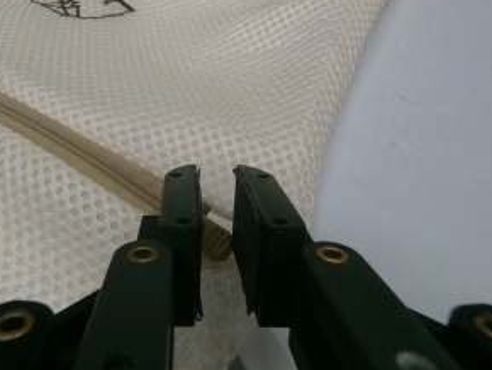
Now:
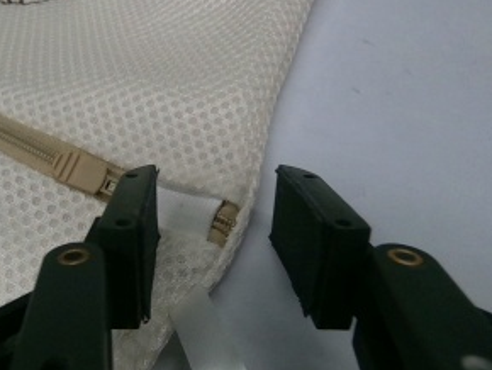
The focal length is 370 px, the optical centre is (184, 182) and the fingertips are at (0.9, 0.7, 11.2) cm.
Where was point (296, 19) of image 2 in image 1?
[346, 71]
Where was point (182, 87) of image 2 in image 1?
[244, 125]
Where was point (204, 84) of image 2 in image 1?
[265, 125]
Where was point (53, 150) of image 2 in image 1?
[118, 167]
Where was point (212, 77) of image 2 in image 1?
[273, 119]
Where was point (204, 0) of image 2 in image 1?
[259, 40]
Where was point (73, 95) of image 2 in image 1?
[141, 118]
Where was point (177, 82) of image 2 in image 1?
[239, 119]
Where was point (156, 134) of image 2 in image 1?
[220, 166]
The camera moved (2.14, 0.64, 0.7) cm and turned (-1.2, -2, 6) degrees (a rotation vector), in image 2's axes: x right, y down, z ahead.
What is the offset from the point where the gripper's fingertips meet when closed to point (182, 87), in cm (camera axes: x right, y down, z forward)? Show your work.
Match in image 1: (244, 125)
Lens distortion: small
With the camera's turn undone = (244, 125) rotated by (1.2, 2, -6) degrees = (251, 110)
Parallax in x = 251 - 182 = 69 px
Pixels from centre = 251 - 184 = 67 px
Depth = (focal length * move right - pixels from centre * move ahead) / parallax = (370 * 2.14 - 67 * 0.7) / 69 = (791.8 - 46.9) / 69 = 744.9 / 69 = 10.8 cm
Right of the camera = (x - centre x) * depth / focal length = (182 - 184) * 10.8 / 370 = -0.1 cm
Down from the camera = (y - centre y) * depth / focal length = (87 - 182) * 10.8 / 370 = -2.8 cm
Offset = (right, down, depth) - fingertips = (-0.1, -2.8, 10.8) - (0.9, 0.7, 11.2) = (-1.0, -3.5, -0.4) cm
Is that point where the fingertips would close? no
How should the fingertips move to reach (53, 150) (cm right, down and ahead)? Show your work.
Match in image 1: (118, 167)
Lens distortion: small
With the camera's turn undone = (118, 167) rotated by (1.2, 2, -6) degrees = (130, 166)
Parallax in x = 130 - 53 = 77 px
Pixels from centre = 130 - 184 = -54 px
Depth = (focal length * move right - pixels from centre * move ahead) / parallax = (370 * 2.14 - (-54) * 0.7) / 77 = (791.8 - (-37.8)) / 77 = 829.6 / 77 = 10.8 cm
Right of the camera = (x - centre x) * depth / focal length = (53 - 184) * 10.8 / 370 = -3.8 cm
Down from the camera = (y - centre y) * depth / focal length = (150 - 182) * 10.8 / 370 = -0.9 cm
Offset = (right, down, depth) - fingertips = (-3.8, -0.9, 10.8) - (0.9, 0.7, 11.2) = (-4.7, -1.6, -0.4) cm
Is that point where the fingertips would close? maybe
